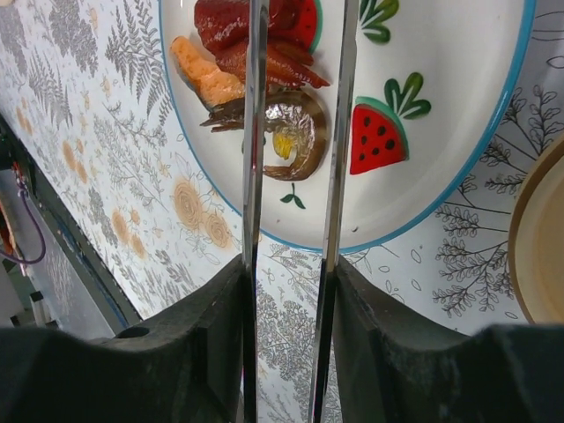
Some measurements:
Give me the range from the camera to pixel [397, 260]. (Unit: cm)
About 18.7 centimetres.
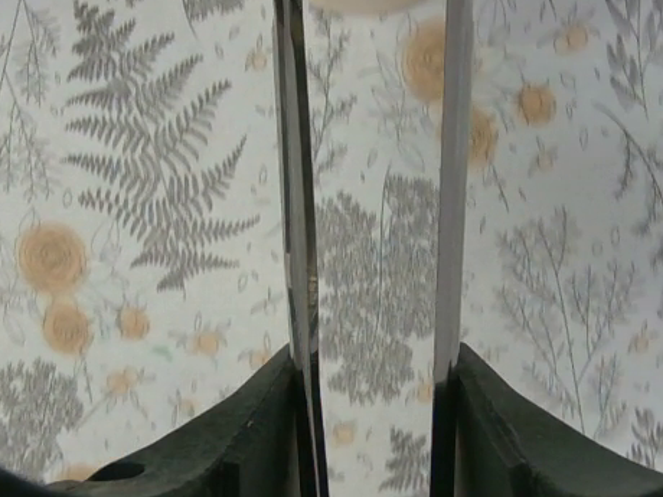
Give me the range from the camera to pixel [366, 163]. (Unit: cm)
About 33.5 centimetres.
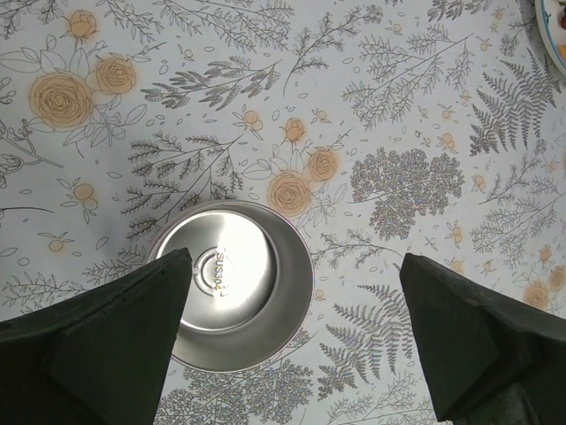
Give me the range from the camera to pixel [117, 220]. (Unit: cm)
About 28.9 centimetres.
